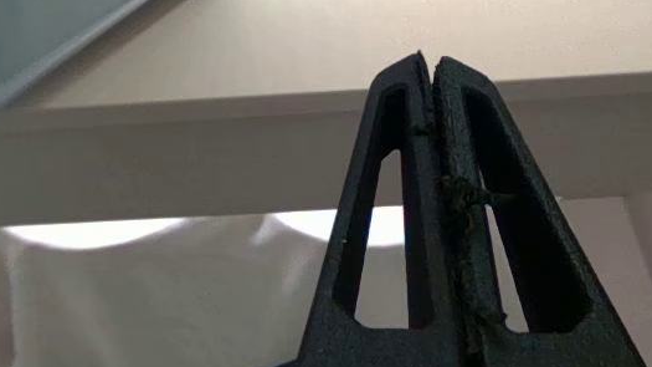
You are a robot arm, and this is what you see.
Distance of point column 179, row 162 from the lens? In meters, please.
0.462m.
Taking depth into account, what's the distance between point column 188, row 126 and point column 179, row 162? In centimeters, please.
2.8cm.
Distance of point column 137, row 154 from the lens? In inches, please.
18.1in.
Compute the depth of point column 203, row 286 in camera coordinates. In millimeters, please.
731mm.
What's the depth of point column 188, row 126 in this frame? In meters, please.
0.443m.
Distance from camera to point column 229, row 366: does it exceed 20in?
Yes.
